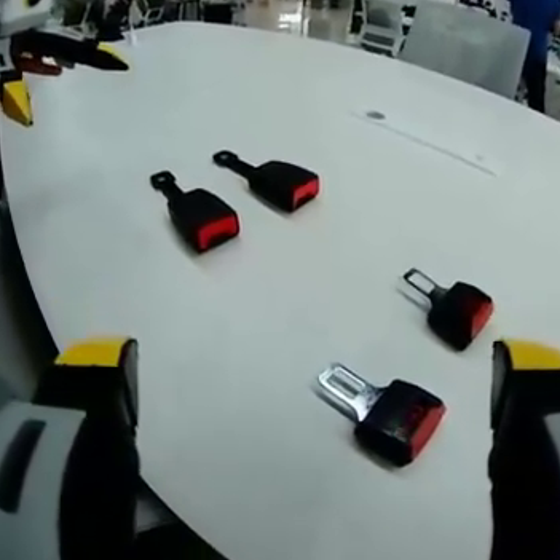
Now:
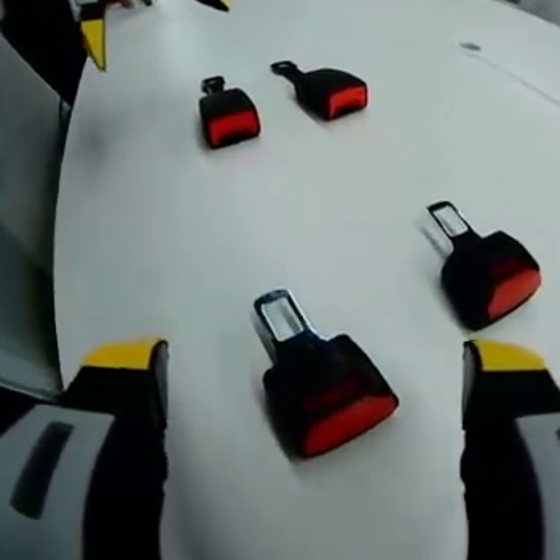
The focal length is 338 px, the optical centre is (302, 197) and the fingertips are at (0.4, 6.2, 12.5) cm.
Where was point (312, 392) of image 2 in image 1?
[396, 421]
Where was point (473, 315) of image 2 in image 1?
[459, 341]
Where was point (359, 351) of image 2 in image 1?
[412, 385]
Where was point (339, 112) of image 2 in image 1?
[299, 203]
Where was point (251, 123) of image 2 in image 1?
[232, 226]
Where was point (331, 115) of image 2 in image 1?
[293, 207]
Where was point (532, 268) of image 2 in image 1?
[486, 301]
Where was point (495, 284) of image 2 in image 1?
[470, 318]
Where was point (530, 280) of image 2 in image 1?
[487, 309]
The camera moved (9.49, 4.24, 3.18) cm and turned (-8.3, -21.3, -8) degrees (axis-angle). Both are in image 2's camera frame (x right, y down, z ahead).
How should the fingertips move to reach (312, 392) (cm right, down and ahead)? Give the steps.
In image 1: (396, 421)
Lens distortion: too large to triangulate
Estimated depth ≈ 11.9 cm
Right of the camera ≈ 0.4 cm
Down from the camera ≈ 7.8 cm
From the fingertips = (right, down, depth) - fingertips = (0.4, 7.8, 11.9) - (0.4, 6.2, 12.5) = (0.0, 1.6, -0.6) cm
Between the fingers? maybe
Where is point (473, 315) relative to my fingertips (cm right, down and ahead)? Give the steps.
In image 1: (459, 341)
Lens distortion: too large to triangulate
Estimated depth ≈ 15.5 cm
Right of the camera ≈ 9.1 cm
Down from the camera ≈ 6.2 cm
From the fingertips = (right, down, depth) - fingertips = (9.1, 6.2, 15.5) - (0.4, 6.2, 12.5) = (8.7, 0.0, 3.0) cm
Between the fingers? no
